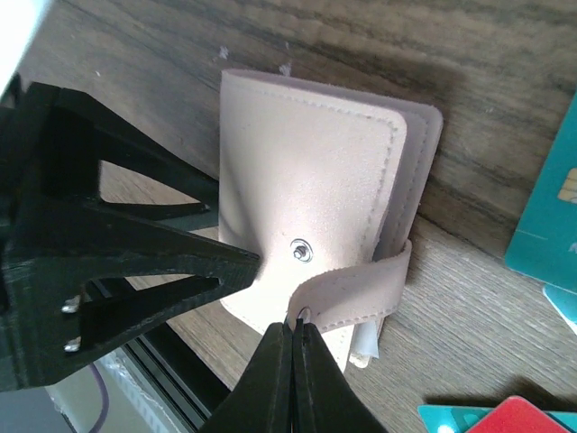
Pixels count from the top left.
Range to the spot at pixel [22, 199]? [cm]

8.4 centimetres.

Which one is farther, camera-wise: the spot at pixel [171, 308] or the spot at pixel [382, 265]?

The spot at pixel [171, 308].

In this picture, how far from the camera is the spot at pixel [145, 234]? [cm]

10.2 centimetres.

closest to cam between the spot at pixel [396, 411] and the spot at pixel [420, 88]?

The spot at pixel [420, 88].

